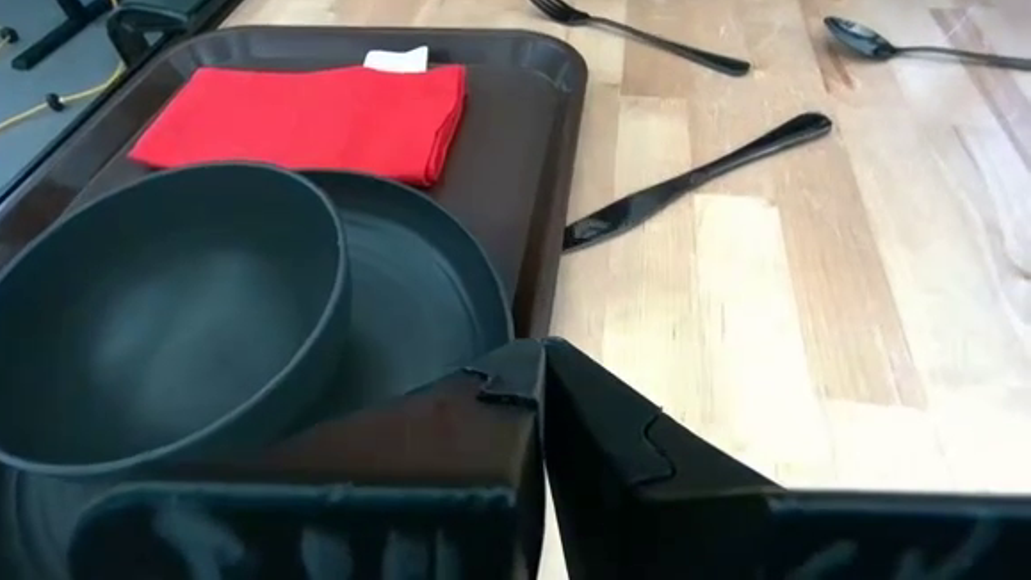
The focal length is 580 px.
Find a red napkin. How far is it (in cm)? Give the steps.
Location: (357, 118)
Opposite edges: (150, 126), (456, 126)
Apparent span = 456 - 150 = 306 px
True span ~ 22.8 cm
Depth = focal length * true span / apparent span = 580 * 22.8 / 306 = 43.2 cm
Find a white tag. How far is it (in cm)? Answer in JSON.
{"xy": [383, 61], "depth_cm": 43.9}
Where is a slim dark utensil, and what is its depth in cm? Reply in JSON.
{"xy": [625, 214], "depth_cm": 34.1}
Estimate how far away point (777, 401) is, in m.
0.260
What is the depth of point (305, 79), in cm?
44.7
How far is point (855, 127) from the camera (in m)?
0.377
